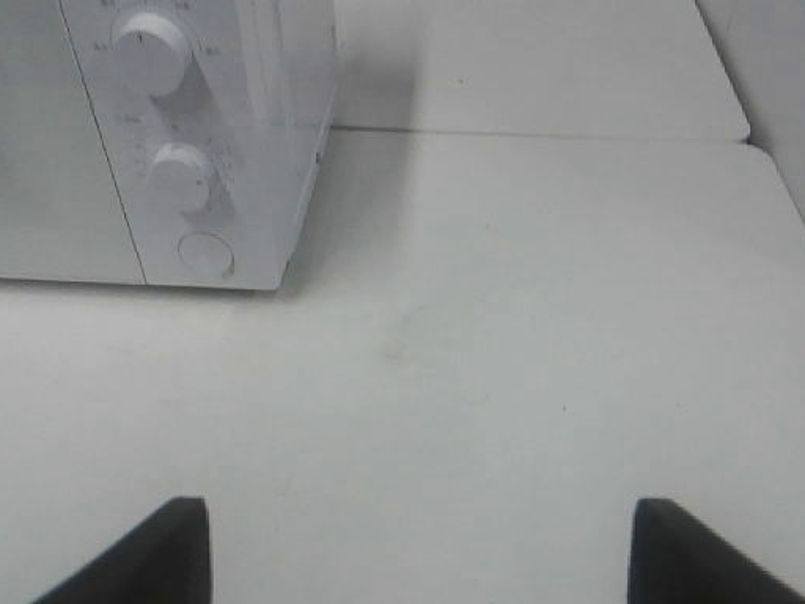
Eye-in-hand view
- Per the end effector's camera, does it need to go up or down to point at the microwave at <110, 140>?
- The gripper, to aim squarely at the microwave, must move in the image up.
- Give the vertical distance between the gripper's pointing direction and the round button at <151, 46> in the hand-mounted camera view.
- In the wrist camera image, the vertical offset of the round button at <151, 46> from the gripper's pointing line is 7.1 centimeters up.
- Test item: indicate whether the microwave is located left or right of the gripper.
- In this image, the microwave sits on the gripper's left.
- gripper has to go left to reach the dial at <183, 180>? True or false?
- True
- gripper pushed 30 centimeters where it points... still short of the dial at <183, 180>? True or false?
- True
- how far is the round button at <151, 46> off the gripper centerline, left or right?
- The arm's lateral step to align the jaws with the round button at <151, 46> is 13.3 centimeters to the left.
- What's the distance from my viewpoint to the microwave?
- By my estimate, the microwave is 46.9 centimeters from the camera.
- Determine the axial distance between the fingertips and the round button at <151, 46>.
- In the gripper's forward direction, the gap from the tips to the round button at <151, 46> measures 33.8 centimeters.
